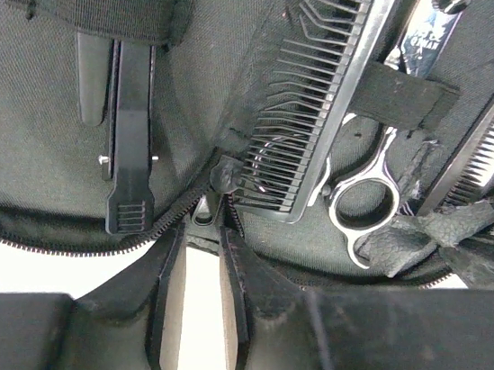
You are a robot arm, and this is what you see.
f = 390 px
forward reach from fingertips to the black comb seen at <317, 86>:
0.015 meters
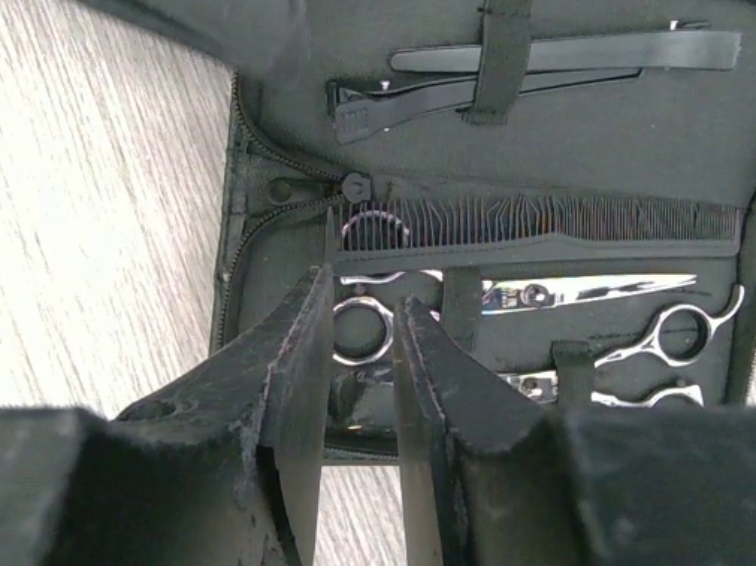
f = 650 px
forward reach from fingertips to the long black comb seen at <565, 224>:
0.083 meters
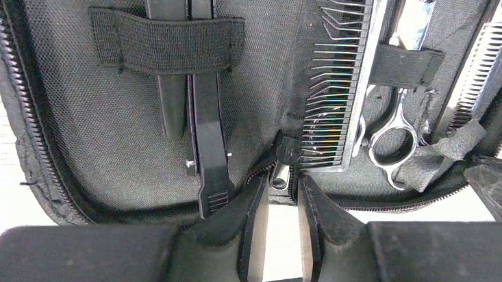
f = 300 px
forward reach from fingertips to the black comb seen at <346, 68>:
0.013 meters
